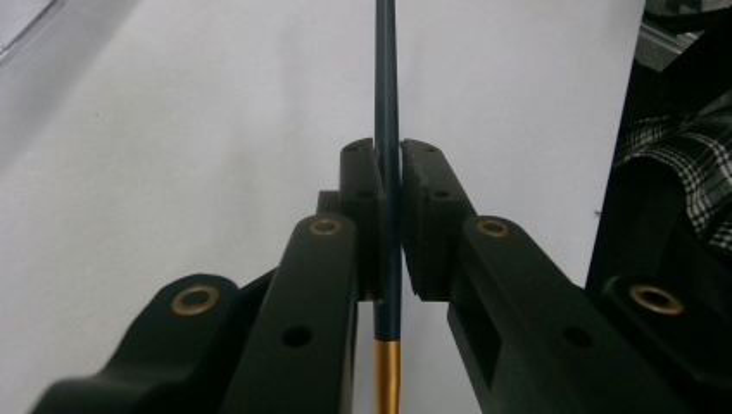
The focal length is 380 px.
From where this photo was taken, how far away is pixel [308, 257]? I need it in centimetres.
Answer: 7.1
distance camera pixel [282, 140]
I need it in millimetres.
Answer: 163
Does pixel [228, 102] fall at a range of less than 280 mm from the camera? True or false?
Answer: True.
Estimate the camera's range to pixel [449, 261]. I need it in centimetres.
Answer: 8.7
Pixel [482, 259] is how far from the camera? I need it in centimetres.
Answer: 7.0
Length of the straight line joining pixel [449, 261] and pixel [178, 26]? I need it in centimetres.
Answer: 16.3
